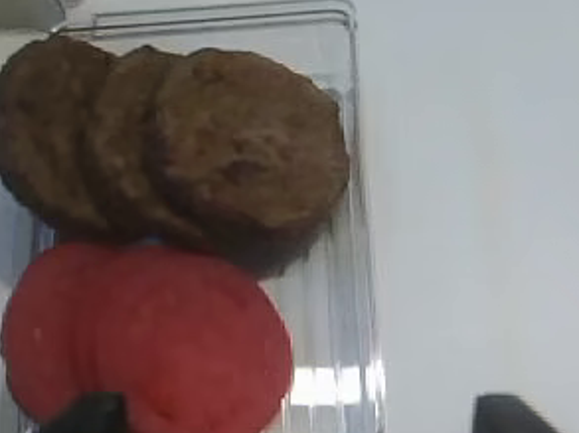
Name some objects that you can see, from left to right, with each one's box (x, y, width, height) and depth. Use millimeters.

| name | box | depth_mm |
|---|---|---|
| red tomato slice | [0, 243, 117, 180] | 352 |
| brown burger patty | [83, 47, 124, 200] | 376 |
| brown burger patty | [146, 49, 204, 194] | 394 |

